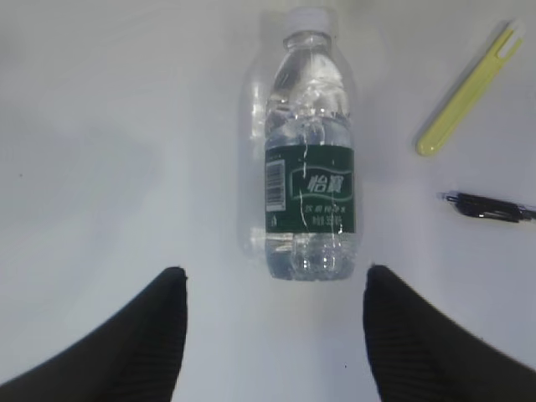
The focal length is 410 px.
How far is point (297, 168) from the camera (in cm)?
25.2
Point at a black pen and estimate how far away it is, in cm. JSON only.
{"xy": [470, 205], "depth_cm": 30.8}
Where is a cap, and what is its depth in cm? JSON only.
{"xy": [302, 18], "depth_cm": 27.5}
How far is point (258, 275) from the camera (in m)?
0.300
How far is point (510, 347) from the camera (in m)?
0.308
